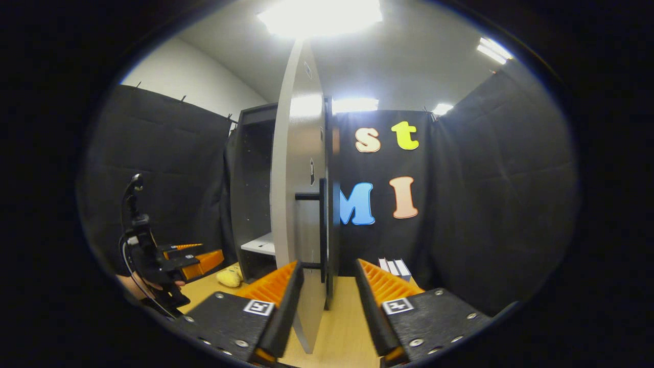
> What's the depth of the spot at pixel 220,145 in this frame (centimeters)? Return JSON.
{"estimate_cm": 109.0}
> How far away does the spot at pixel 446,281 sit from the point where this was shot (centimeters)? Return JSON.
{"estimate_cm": 60.1}
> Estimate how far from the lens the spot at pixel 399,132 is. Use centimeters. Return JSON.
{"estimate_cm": 104.0}
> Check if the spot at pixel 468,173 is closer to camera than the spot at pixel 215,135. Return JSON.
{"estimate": true}
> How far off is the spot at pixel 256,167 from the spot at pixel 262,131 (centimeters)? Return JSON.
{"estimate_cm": 19.1}
